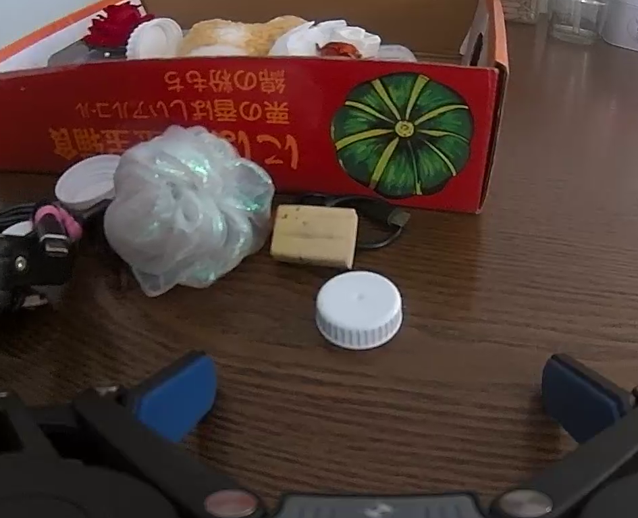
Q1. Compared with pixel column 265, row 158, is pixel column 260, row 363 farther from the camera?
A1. no

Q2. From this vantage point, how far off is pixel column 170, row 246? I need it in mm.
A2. Roughly 175 millimetres from the viewpoint.

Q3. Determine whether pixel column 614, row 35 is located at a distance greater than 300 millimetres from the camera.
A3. yes

